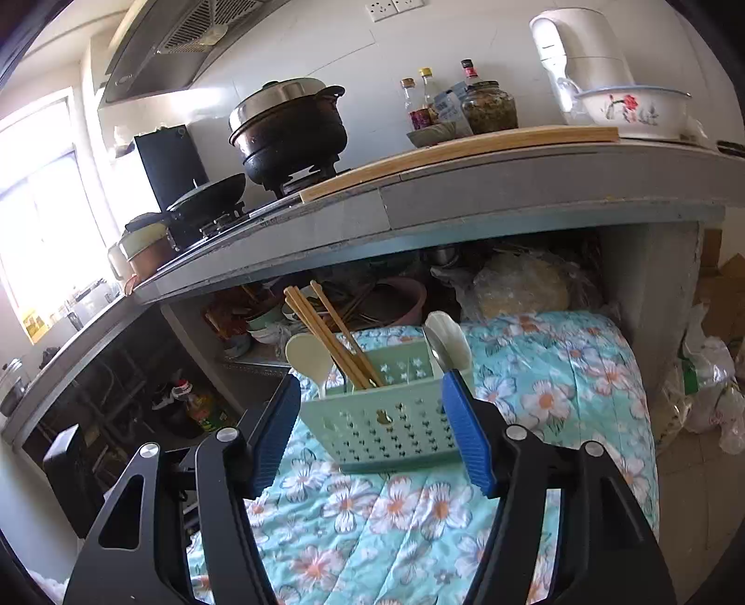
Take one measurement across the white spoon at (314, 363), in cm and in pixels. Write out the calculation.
True span ≈ 6.5 cm
Edge pixels: (290, 338), (328, 377)
Span in pixels = sqrt((328 - 290)^2 + (377 - 338)^2) = 54 px
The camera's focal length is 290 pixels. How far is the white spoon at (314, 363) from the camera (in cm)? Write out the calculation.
Distance = focal length * true span / span in pixels = 290 * 6.5 / 54 = 34.9 cm
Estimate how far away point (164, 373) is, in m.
1.256
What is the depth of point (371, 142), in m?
0.828
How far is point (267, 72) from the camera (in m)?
0.766
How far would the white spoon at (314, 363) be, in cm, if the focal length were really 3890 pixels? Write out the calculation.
Distance = focal length * true span / span in pixels = 3890 * 6.5 / 54 = 468.2 cm
